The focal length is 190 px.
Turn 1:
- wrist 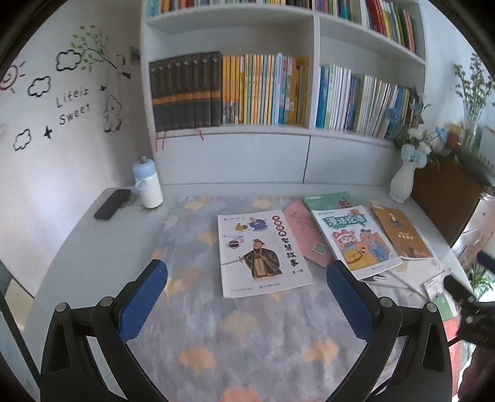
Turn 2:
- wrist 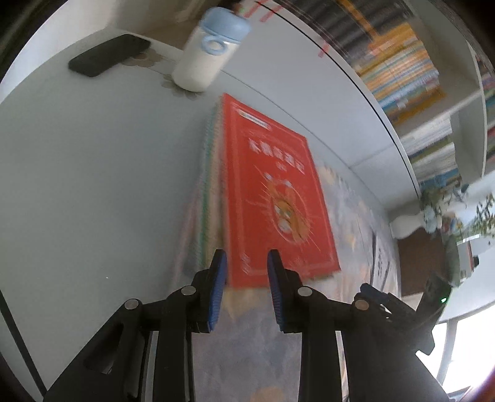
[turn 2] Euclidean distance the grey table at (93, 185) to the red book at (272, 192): 17.4 centimetres
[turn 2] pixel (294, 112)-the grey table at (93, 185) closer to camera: The grey table at (93, 185)
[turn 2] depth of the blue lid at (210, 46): 15.8 centimetres
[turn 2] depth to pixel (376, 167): 47.0 centimetres
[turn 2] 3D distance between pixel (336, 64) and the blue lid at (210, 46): 24.9 centimetres
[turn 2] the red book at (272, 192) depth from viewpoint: 19.2 centimetres
